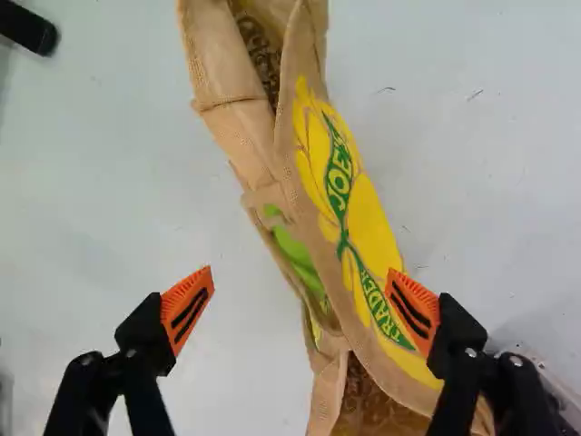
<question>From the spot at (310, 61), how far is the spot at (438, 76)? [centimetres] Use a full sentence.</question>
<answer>The segment joining the spot at (310, 61) and the spot at (438, 76) has a length of 35.6 centimetres.</answer>
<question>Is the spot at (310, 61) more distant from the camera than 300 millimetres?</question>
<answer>No</answer>
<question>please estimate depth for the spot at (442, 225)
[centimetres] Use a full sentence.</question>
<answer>In this image, the depth of the spot at (442, 225) is roughly 44.8 centimetres.</answer>
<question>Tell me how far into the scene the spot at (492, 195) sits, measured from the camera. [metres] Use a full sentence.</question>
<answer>The camera sees the spot at (492, 195) at a depth of 0.428 metres.</answer>
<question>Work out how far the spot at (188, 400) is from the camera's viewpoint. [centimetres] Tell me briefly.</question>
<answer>The spot at (188, 400) sits 60.2 centimetres from the camera.</answer>
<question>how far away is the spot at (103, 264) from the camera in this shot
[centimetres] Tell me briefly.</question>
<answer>The depth of the spot at (103, 264) is 52.0 centimetres.</answer>
